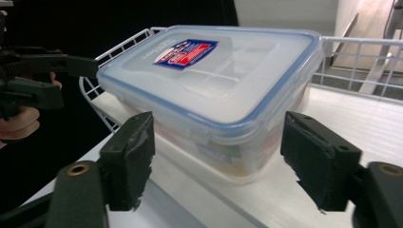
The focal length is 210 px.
farther object (the spot at 134,153 | the container seen at 214,89): the container seen at 214,89
distance the container seen at 214,89 to the spot at 175,29: 15.7 centimetres
the spot at 175,29 vs the spot at 366,104 closest: the spot at 366,104
lens-to-spot at 10,71 distance: 22.9 centimetres
the spot at 361,128 camera distance: 16.5 centimetres
farther item, the spot at 92,30 vs the spot at 197,16: the spot at 197,16
